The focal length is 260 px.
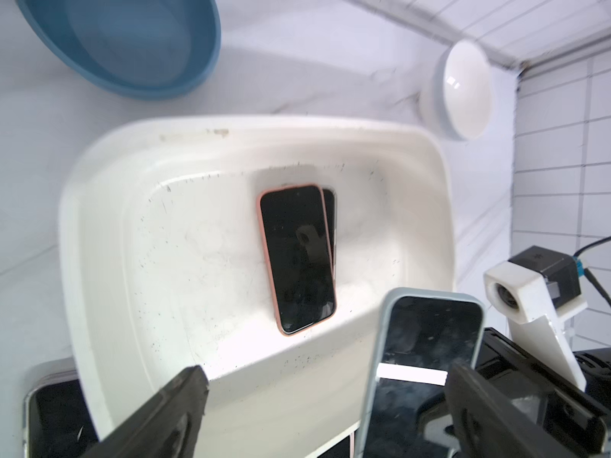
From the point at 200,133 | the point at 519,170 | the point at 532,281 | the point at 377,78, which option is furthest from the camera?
the point at 519,170

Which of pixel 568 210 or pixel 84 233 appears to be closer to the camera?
pixel 84 233

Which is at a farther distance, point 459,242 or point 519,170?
point 519,170

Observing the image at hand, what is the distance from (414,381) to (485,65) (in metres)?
0.410

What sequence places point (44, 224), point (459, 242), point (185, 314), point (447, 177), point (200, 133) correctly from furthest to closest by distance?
point (459, 242) > point (447, 177) > point (185, 314) > point (44, 224) > point (200, 133)

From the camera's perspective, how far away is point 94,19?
20.0 cm

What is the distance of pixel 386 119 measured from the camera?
0.351 metres

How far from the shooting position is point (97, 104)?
0.208m

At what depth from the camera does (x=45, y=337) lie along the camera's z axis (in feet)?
0.670

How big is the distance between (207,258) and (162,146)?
0.108 metres

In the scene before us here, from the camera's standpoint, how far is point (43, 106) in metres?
0.194

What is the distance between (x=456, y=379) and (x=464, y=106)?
418 millimetres

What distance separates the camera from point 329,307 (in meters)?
0.303

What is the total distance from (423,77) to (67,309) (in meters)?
0.465

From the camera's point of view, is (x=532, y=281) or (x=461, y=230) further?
(x=461, y=230)

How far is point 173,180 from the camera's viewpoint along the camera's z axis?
23.5 centimetres

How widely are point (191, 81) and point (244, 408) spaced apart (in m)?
0.302

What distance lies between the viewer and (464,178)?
1.485ft

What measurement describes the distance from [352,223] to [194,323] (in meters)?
0.210

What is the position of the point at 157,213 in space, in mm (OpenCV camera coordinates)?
(-130, -12, 231)

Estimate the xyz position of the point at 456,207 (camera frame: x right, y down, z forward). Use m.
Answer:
(0.268, -0.036, 0.445)

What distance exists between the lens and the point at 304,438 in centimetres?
24.5

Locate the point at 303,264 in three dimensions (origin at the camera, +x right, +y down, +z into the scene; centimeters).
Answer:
(-0.2, 3.7, 28.2)
